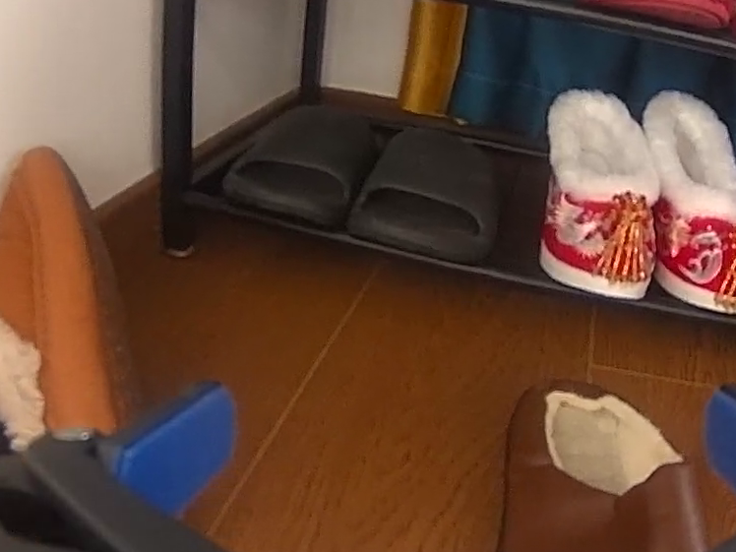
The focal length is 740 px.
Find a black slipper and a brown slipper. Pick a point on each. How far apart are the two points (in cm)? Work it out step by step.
Black slipper: pixel (430, 196), depth ≈ 57.9 cm
Brown slipper: pixel (599, 498), depth ≈ 36.3 cm
Gap in the image plane ≈ 19.2 cm
Depth gap = 57.9 - 36.3 = 21.6 cm
Total distance = √(gap in the image plane² + depth gap²) = √(19.2² + 21.6²) = 28.9 cm
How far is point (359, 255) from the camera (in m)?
0.672
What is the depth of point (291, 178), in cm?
58.7
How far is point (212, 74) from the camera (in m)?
0.670
